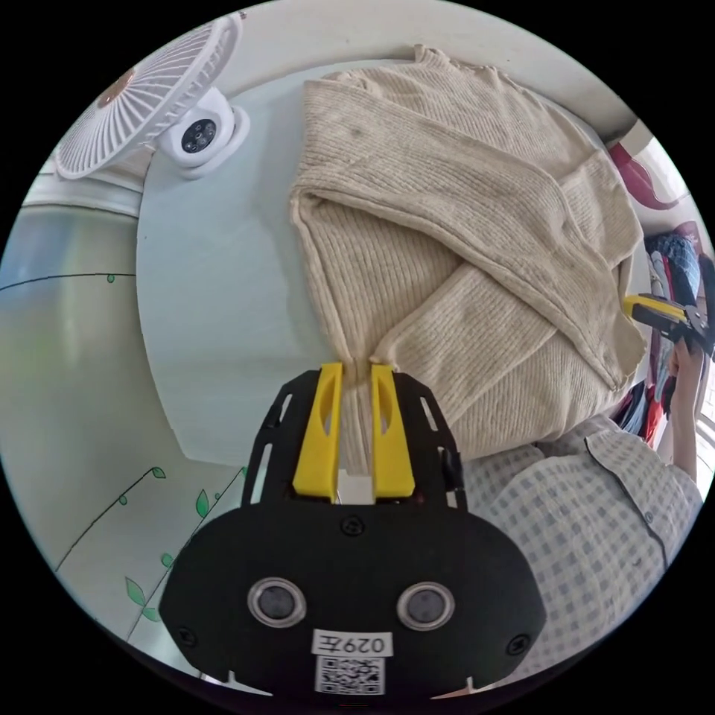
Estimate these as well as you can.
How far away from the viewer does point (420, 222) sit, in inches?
It's roughly 4.9 in from the lens.
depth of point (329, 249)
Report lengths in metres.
It's 0.144 m away.
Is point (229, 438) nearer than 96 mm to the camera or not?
No.
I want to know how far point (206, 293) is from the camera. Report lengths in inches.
It's 6.4 in away.
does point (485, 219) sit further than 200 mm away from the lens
No.
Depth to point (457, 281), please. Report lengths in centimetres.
It's about 14.1 cm away.
